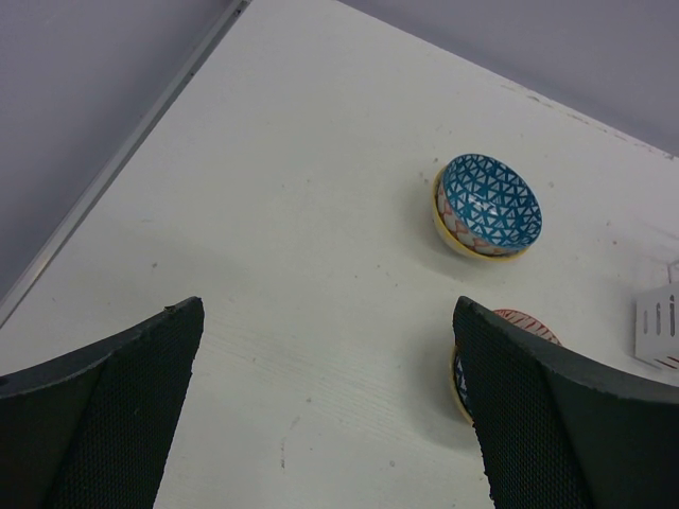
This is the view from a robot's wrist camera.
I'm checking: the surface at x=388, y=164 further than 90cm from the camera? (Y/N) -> N
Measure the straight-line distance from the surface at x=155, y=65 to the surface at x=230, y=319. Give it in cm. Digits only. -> 32.7
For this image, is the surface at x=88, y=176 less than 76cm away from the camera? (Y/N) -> Y
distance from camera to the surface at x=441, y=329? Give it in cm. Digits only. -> 42.7
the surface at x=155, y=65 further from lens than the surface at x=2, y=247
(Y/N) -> Y
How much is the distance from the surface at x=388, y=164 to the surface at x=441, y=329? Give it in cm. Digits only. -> 20.4
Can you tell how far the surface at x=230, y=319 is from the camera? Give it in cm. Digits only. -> 38.6
